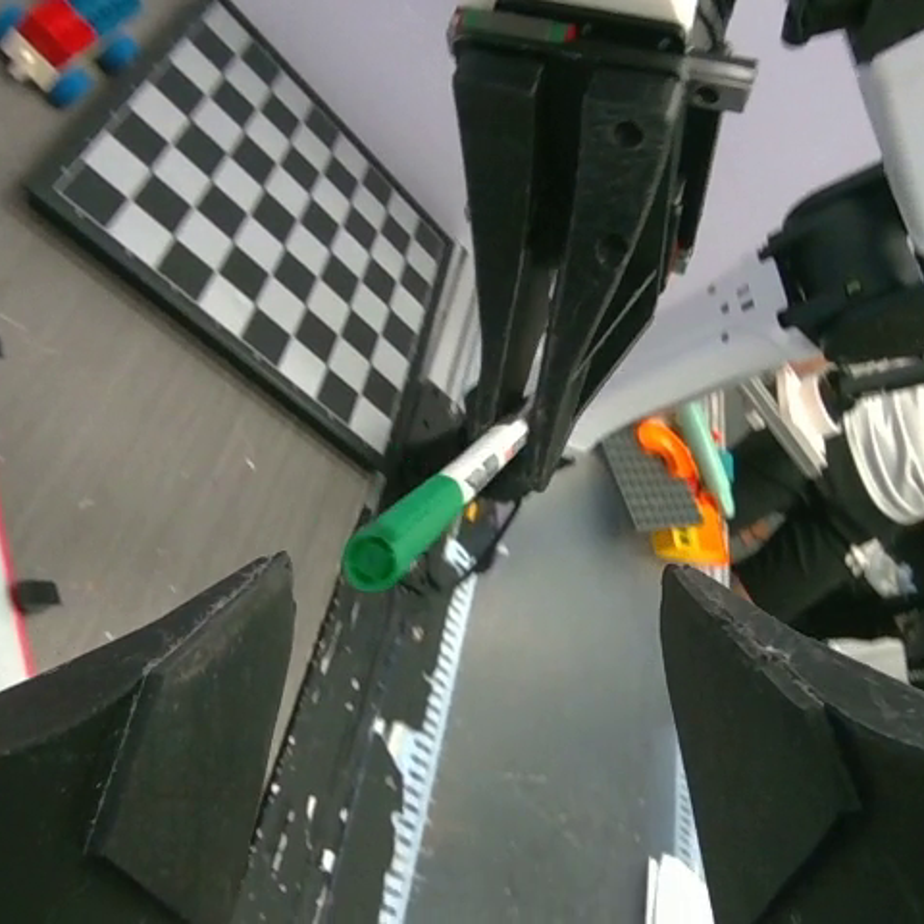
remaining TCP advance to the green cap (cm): 2.0
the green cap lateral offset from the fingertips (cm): left by 1.5
